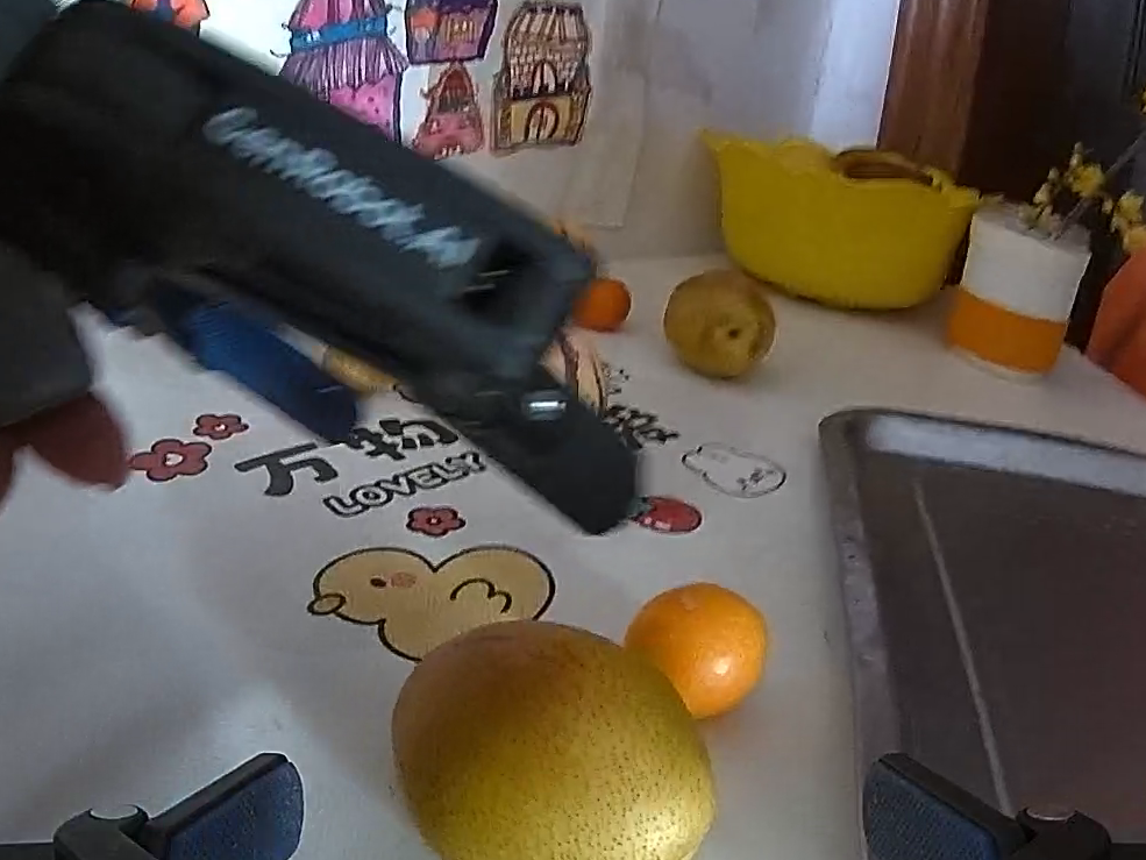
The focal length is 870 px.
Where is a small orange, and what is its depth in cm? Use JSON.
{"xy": [704, 634], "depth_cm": 20.5}
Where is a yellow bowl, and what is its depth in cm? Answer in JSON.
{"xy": [827, 235], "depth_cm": 52.3}
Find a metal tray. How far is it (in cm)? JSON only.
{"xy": [1067, 624], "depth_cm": 26.6}
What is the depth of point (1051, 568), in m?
0.297
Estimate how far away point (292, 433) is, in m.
0.325
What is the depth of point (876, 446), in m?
0.374
